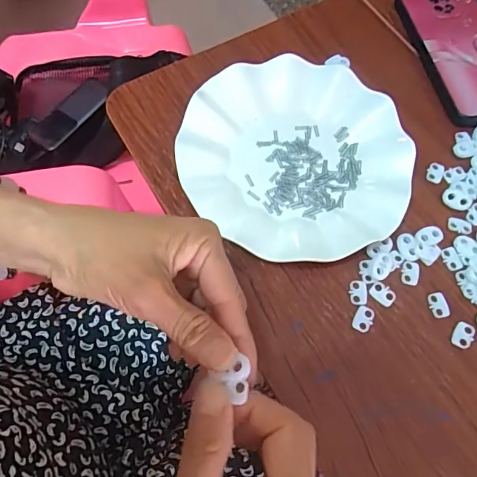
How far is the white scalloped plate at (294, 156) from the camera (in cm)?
35.5
